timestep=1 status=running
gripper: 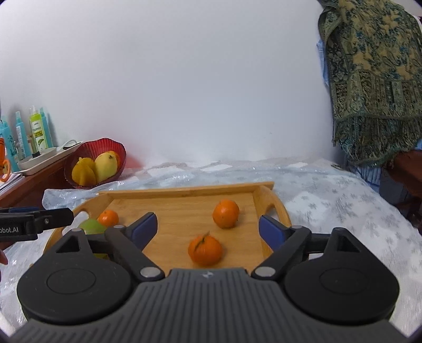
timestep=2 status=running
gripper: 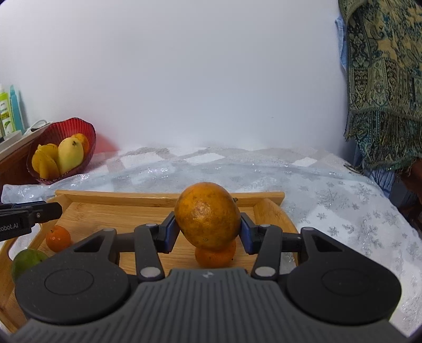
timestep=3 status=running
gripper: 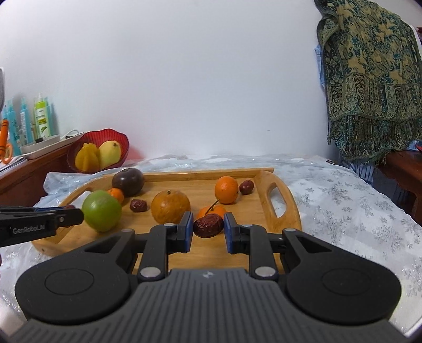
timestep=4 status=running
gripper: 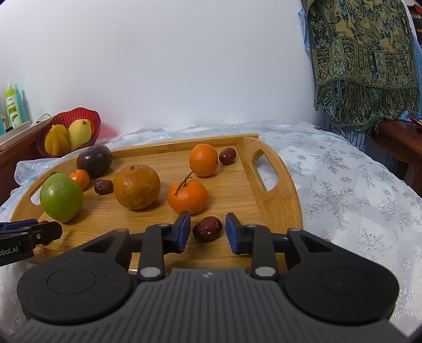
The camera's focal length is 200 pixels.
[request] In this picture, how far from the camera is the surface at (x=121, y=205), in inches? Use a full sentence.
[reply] Relative to the camera, the surface at (x=121, y=205) sits at a depth of 8.7 inches.
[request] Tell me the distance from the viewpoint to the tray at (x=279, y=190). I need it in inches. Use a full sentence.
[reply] The distance between the lens and the tray at (x=279, y=190) is 7.2 inches.
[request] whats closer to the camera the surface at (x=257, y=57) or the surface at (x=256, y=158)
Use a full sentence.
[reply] Of the surface at (x=257, y=57) and the surface at (x=256, y=158), the lower depth value goes to the surface at (x=256, y=158).
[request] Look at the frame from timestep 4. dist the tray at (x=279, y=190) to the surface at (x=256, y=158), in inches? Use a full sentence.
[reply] A string stretched from the tray at (x=279, y=190) to the surface at (x=256, y=158) would measure 3.7 inches.
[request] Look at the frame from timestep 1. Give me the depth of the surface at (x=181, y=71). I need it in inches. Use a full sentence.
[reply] Measured from the camera, the surface at (x=181, y=71) is 22.6 inches away.
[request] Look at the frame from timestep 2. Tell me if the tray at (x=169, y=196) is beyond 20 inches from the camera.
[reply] No
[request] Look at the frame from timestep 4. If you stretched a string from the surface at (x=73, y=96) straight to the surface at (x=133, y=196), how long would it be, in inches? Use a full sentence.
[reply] The actual distance between the surface at (x=73, y=96) and the surface at (x=133, y=196) is close to 24.7 inches.
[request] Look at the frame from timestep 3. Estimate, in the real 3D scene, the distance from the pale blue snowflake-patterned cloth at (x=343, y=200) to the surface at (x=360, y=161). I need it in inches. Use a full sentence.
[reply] The distance separating the pale blue snowflake-patterned cloth at (x=343, y=200) and the surface at (x=360, y=161) is roughly 13.4 inches.
